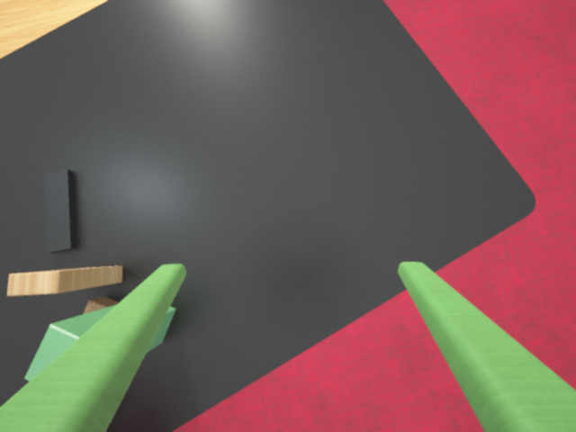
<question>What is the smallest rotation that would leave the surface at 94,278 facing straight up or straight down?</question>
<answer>90°</answer>
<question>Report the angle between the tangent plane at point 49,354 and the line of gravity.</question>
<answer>90°</answer>
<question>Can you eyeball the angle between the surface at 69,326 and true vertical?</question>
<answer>0°</answer>
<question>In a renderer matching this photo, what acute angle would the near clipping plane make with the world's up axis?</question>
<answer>81°</answer>
